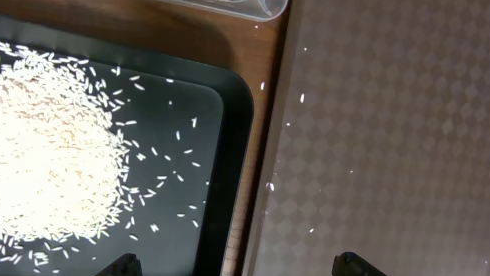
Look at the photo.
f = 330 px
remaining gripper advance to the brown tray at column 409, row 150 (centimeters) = 19.0
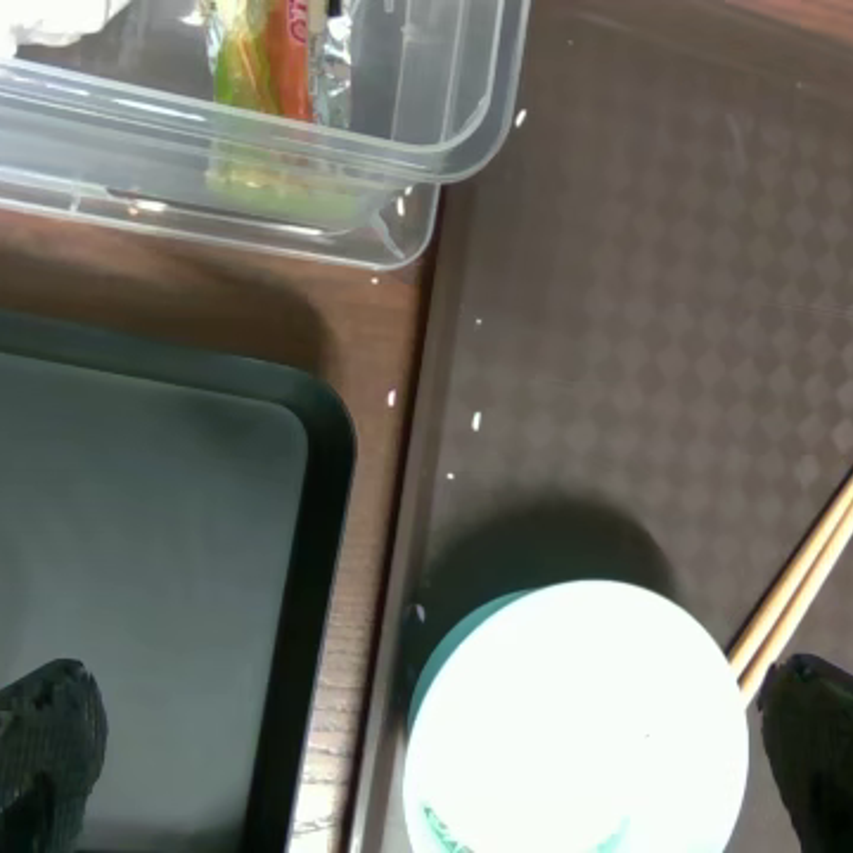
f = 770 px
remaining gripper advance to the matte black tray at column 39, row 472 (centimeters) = 14.5
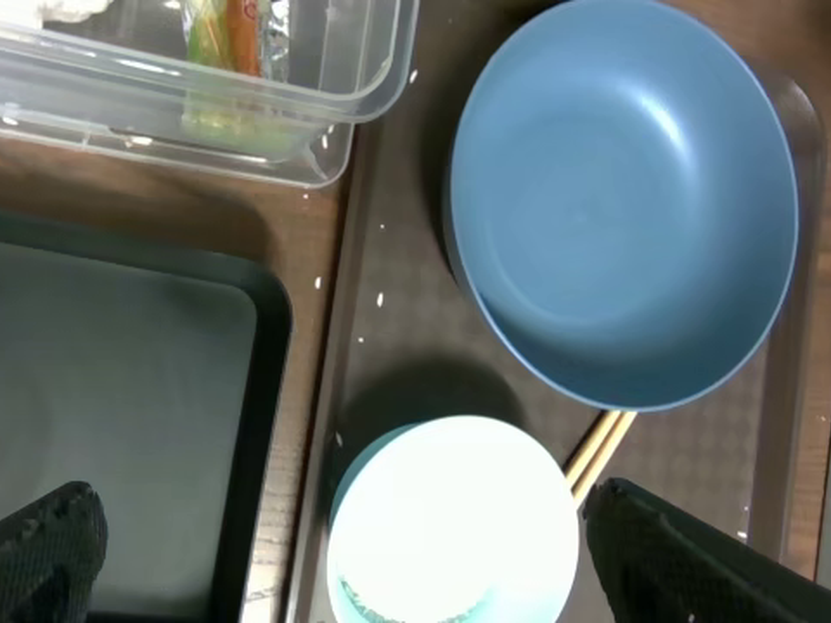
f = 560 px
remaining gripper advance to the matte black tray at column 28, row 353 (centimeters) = 14.0
